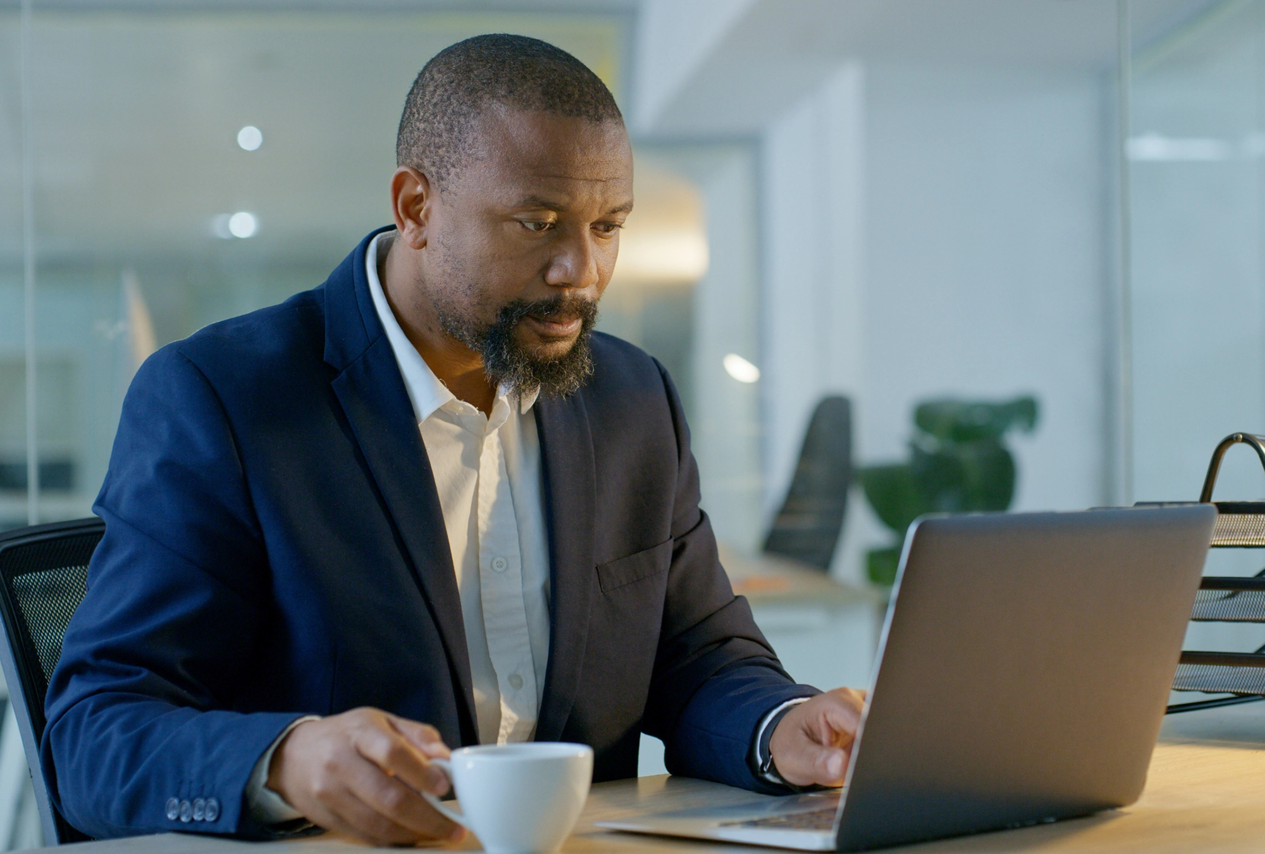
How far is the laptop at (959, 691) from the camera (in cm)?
171.9
